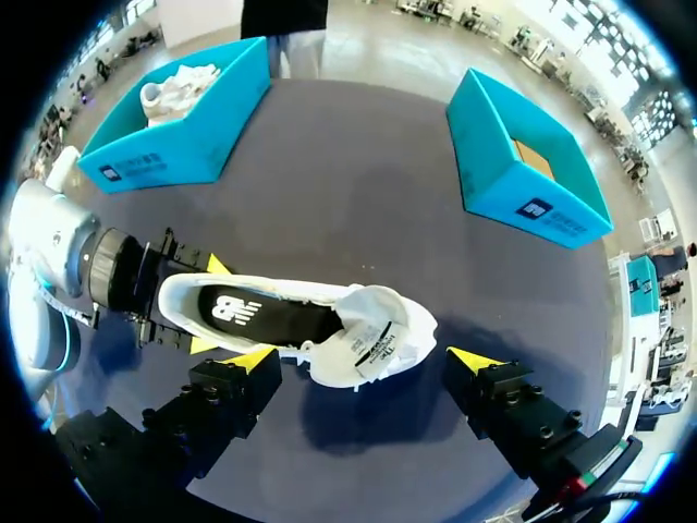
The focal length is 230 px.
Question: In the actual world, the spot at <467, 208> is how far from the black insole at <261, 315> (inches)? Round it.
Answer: 13

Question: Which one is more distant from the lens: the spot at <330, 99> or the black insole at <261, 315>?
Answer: spot at <330, 99>

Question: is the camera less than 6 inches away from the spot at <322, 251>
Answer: no

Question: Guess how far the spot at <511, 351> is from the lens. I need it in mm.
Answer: 299

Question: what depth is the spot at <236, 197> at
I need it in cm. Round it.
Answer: 29

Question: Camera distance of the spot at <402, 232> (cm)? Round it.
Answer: 32

